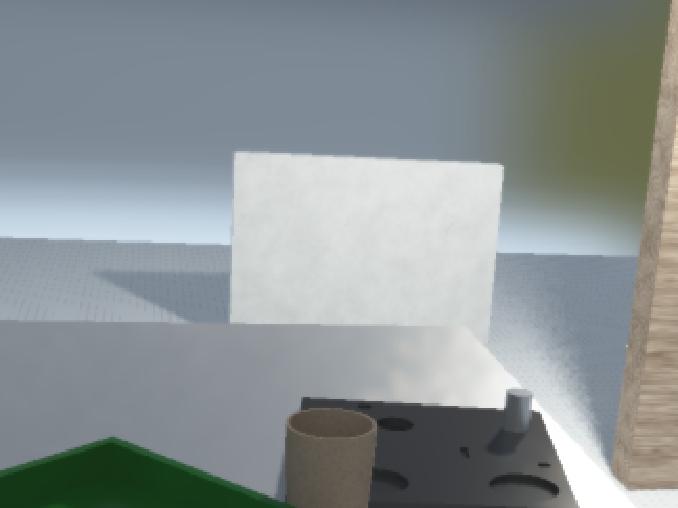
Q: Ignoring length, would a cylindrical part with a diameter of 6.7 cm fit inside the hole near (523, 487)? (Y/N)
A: N
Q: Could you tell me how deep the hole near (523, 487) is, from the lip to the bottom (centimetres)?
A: 0.5
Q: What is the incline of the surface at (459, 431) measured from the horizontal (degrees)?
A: 0
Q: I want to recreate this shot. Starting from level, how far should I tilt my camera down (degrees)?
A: 12
